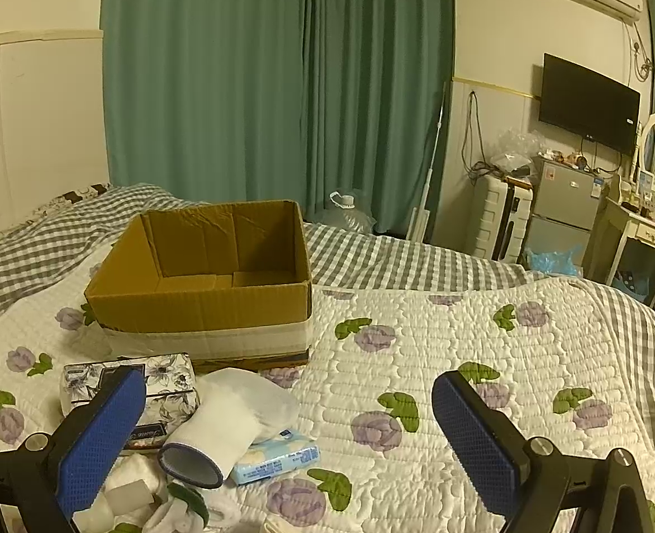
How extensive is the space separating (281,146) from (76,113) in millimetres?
1310

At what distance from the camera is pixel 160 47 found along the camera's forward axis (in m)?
0.90

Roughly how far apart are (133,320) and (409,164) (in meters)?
2.08

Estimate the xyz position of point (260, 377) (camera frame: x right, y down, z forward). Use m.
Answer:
(-0.056, 0.096, 0.283)

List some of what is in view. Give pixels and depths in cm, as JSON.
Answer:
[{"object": "floral tissue pack", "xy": [170, 378], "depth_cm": 22.6}, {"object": "fridge", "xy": [565, 208], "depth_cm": 147.4}, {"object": "white sock", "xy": [218, 432], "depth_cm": 21.2}, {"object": "blue tissue packet", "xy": [277, 463], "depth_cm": 23.1}]

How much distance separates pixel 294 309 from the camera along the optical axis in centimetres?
30.6

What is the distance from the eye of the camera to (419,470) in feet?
0.82

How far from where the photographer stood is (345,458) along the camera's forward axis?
10.53 inches

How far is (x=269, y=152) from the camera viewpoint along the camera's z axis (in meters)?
1.77

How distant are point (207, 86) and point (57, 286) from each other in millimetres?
1089

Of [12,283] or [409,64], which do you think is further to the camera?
[409,64]

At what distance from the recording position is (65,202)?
25.95 inches

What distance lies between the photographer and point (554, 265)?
1.35m

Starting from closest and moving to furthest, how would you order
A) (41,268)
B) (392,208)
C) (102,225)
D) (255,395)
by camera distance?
(255,395) → (41,268) → (102,225) → (392,208)

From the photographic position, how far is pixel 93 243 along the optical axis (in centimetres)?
50.4

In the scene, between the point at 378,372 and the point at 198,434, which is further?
the point at 378,372

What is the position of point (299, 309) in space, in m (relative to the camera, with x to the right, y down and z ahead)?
(-0.025, 0.039, 0.308)

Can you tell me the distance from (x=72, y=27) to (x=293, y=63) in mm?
1436
